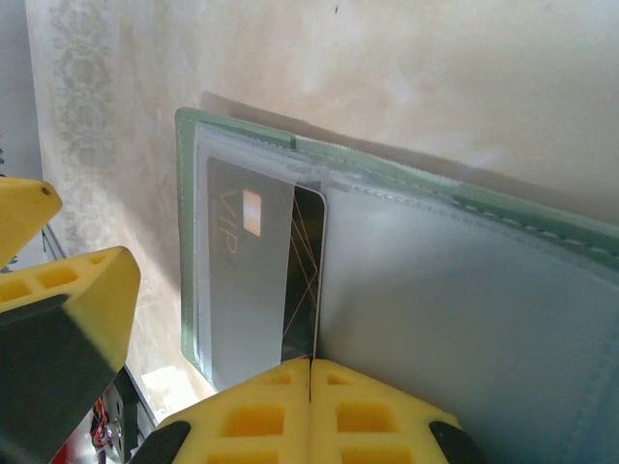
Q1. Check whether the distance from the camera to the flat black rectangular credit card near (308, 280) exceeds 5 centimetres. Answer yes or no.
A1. Yes.

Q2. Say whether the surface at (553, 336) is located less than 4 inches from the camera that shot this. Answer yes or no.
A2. Yes.

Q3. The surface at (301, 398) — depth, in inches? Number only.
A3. 2.8

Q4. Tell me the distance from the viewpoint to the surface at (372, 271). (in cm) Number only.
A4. 8.5

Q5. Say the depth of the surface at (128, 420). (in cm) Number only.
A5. 26.9

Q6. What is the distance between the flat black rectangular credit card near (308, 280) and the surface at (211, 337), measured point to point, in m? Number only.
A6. 0.068

